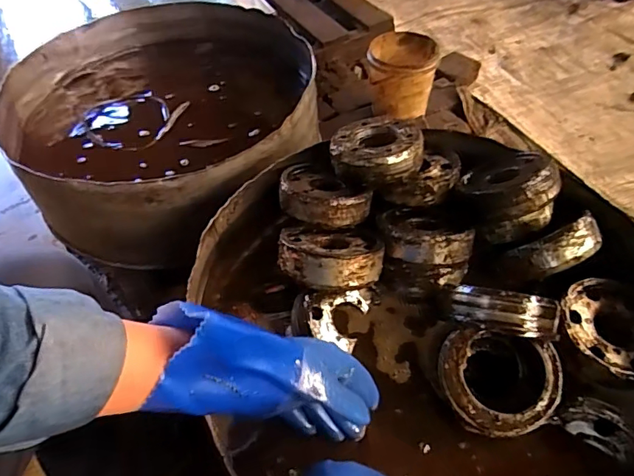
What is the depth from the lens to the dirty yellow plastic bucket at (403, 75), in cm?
111.6
